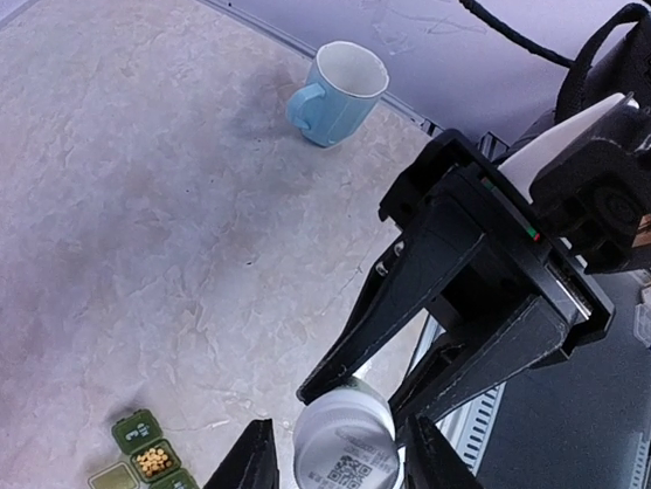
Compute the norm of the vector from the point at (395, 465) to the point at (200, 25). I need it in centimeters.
59.3

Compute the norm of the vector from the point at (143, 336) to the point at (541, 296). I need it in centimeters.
34.1

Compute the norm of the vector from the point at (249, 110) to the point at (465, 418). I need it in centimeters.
44.2

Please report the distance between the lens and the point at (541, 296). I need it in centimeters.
12.2

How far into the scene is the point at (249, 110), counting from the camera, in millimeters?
483

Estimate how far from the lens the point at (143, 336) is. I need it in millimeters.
354

